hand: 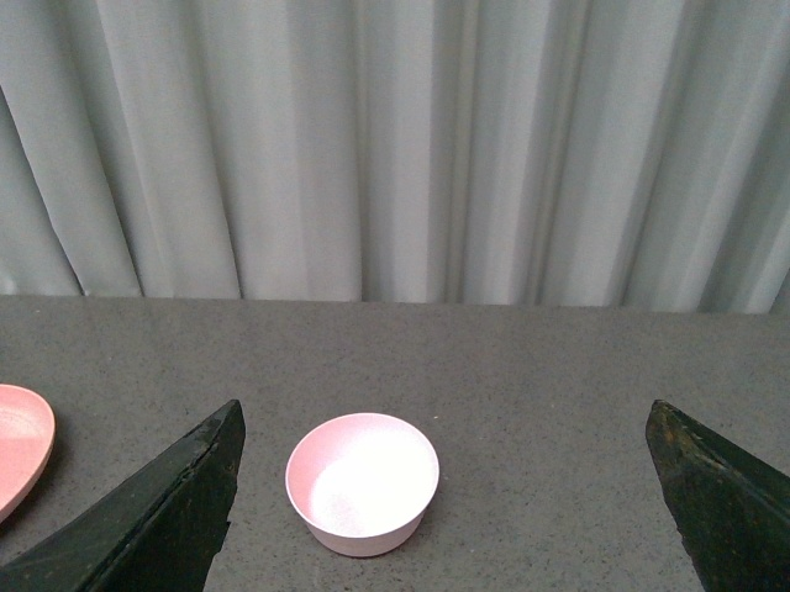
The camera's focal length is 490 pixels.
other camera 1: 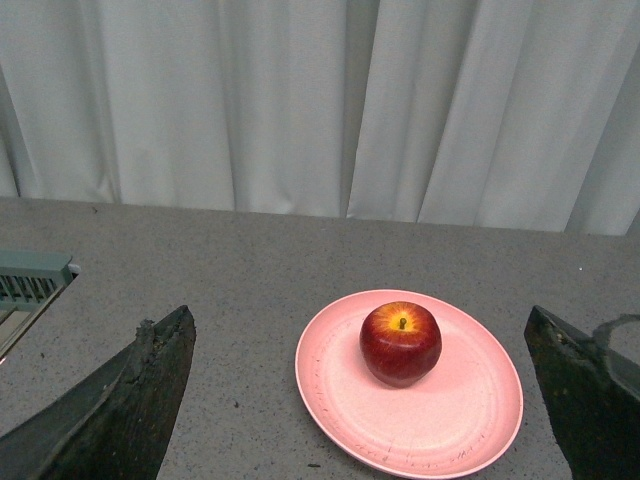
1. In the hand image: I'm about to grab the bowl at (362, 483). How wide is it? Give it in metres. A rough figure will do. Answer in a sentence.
That'd be about 0.12 m.
